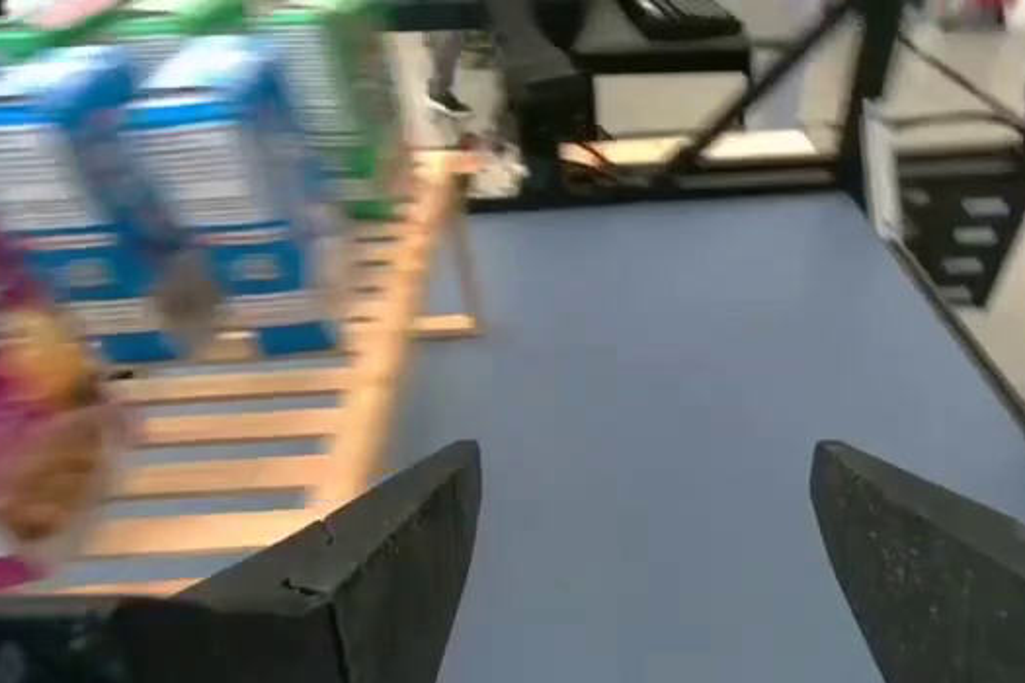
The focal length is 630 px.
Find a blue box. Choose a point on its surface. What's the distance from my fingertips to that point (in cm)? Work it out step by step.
Where the fingertips would meet: pixel (649, 467), depth: about 11.0 cm
Blue box: pixel (231, 164), depth: about 23.6 cm
Ahead = object depth - fingertip depth = 23.6 - 11.0 = 12.6 cm
Right of the fingertips: about -14.5 cm
Down from the fingertips: about -9.1 cm
Distance = sqrt(ahead^2 + right^2 + down^2) = sqrt(12.6^2 + (-14.5)^2 + (-9.1)^2) = 21.3 cm
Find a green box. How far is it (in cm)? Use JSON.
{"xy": [327, 38], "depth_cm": 32.6}
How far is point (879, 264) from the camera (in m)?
0.630
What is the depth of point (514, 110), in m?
0.660
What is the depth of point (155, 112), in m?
0.224
